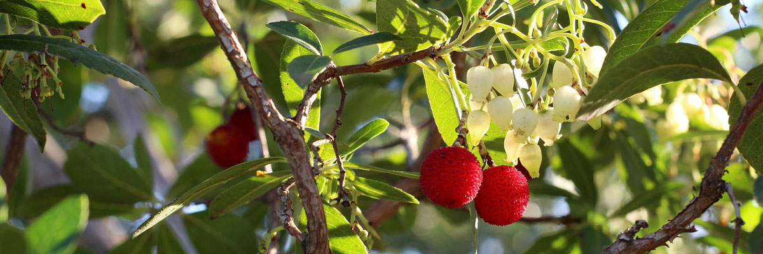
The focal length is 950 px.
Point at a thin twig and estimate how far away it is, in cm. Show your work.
Position in the image: (336, 145)
Endpoints: (339, 76), (342, 204)
Size in pixels = √((342 - 339)² + (204 - 76)²) = 128 px
Actual size ≈ 4.2 cm
Distance from the camera = focal length · actual size / size in pixels = 950 · 4.2 / 128 = 31.2 cm
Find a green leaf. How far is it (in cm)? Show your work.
Position in the image: (649, 74)
Endpoints: (580, 106), (712, 54)
Size in pixels = √((712 - 580)² + (106 - 54)²) = 142 px
Actual size ≈ 4.2 cm
Distance from the camera = focal length · actual size / size in pixels = 950 · 4.2 / 142 = 28.1 cm
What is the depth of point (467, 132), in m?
0.33
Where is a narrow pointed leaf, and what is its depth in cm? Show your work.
Position in the image: (205, 189)
Endpoints: (133, 233), (281, 157)
Size in pixels = √((281 - 133)² + (233 - 157)²) = 166 px
Actual size ≈ 5.8 cm
Distance from the camera = focal length · actual size / size in pixels = 950 · 5.8 / 166 = 33.2 cm
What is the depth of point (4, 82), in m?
0.33
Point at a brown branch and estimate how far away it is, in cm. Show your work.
Position in the image: (355, 70)
Endpoints: (297, 108), (432, 47)
Size in pixels = √((432 - 297)² + (108 - 47)²) = 148 px
Actual size ≈ 4.9 cm
Distance from the camera = focal length · actual size / size in pixels = 950 · 4.9 / 148 = 31.5 cm
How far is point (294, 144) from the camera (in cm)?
29.0
